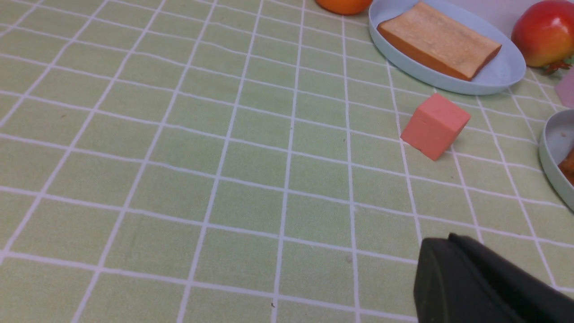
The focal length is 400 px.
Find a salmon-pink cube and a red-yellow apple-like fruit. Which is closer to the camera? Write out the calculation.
Salmon-pink cube: at (434, 126), depth ≈ 32.1 cm
Red-yellow apple-like fruit: at (546, 32), depth ≈ 45.4 cm
Compare the depths: 32.1 < 45.4
Closer to the camera: salmon-pink cube
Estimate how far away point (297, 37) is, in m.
0.422
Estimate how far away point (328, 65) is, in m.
0.399
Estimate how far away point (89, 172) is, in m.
0.252
